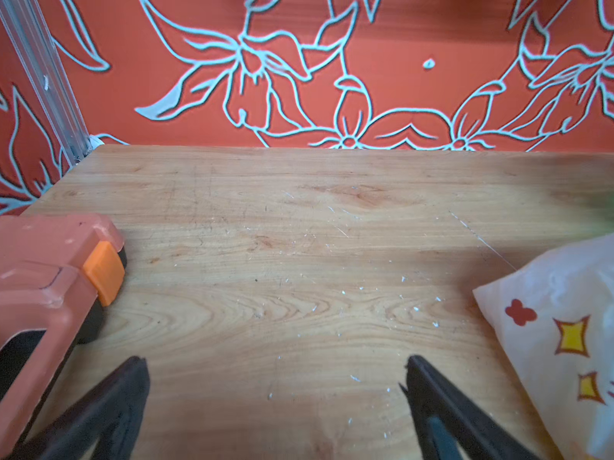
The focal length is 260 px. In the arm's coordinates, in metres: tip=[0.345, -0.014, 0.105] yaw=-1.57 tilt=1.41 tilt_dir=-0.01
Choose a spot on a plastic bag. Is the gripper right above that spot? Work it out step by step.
Plastic bag: pixel (561, 310)
Where the gripper would land: (274, 453)
Error right in the picture ≈ 0.170 m
Error up in the picture ≈ 0.047 m
Picture right, in the arm's axes = (cos(yaw), sin(yaw)) = (cos(-1.57), sin(-1.57)) = (0.001, -1.000)
Picture up, in the arm's axes = (-sin(yaw), cos(yaw)) = (1.000, 0.001)
Move = error right × picture right + error up × picture up = 0.170 × (0.001, -1.000) + 0.047 × (1.000, 0.001) = (0.047, -0.170) m
Target = tip + move = (0.345, -0.014) + (0.047, -0.170) = (0.392, -0.184) m
Distance to move = √(0.047² + (-0.170)²) = 0.176 m
Lined up (within 0.02 m)? 0.176 ≥ 0.02, so no
